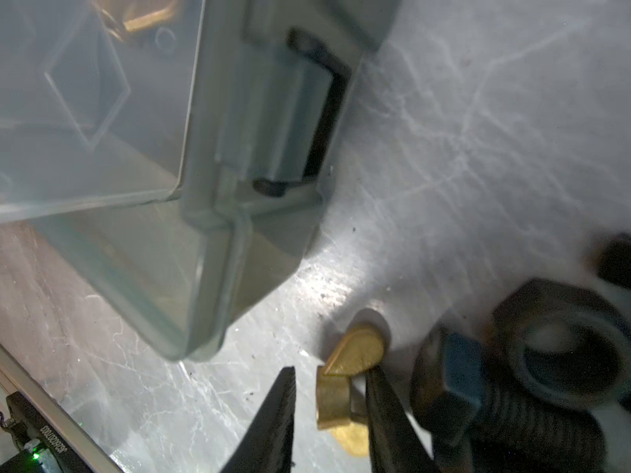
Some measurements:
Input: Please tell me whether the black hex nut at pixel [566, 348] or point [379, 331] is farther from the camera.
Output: Point [379, 331]
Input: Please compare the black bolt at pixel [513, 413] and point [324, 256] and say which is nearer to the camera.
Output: The black bolt at pixel [513, 413]
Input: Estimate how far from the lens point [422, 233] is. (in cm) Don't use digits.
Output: Eight centimetres
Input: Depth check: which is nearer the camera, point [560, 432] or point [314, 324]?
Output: Point [560, 432]
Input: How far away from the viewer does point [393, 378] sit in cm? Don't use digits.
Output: Nine centimetres
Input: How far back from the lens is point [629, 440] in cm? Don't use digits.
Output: Six centimetres
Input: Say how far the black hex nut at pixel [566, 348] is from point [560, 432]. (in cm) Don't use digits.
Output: Two centimetres
